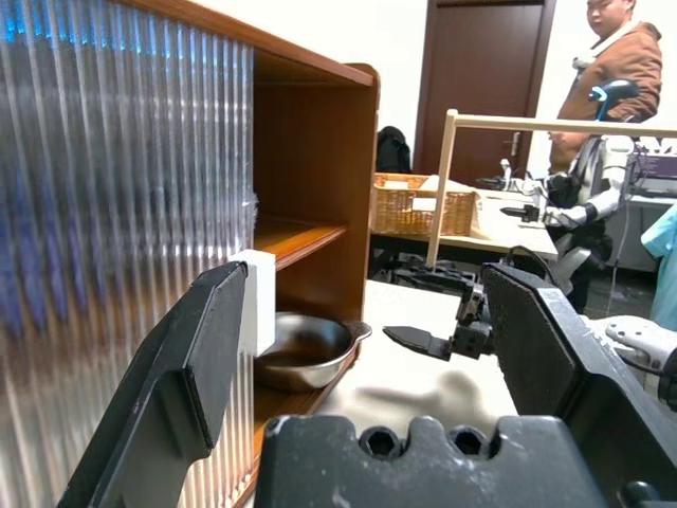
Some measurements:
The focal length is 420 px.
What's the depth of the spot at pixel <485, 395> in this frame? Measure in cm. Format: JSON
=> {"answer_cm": 45.3}
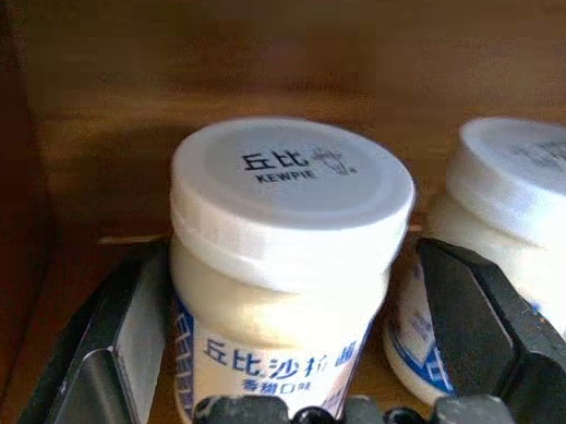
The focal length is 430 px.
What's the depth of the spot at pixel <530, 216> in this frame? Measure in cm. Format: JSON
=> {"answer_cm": 10.5}
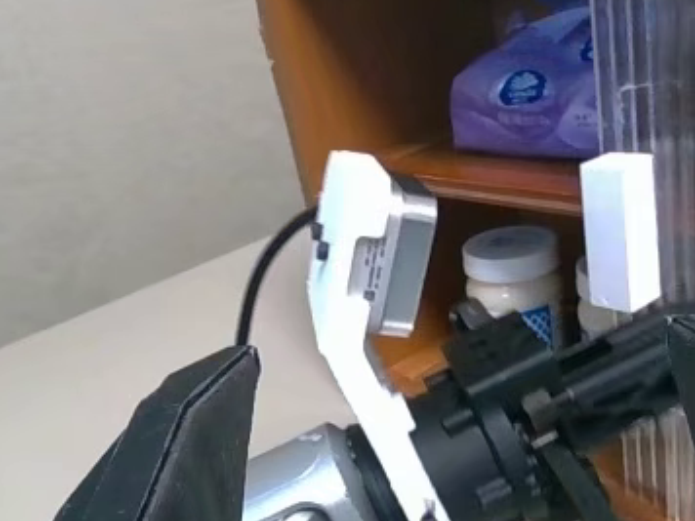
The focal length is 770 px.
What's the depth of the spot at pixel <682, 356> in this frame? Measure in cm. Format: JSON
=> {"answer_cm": 10.2}
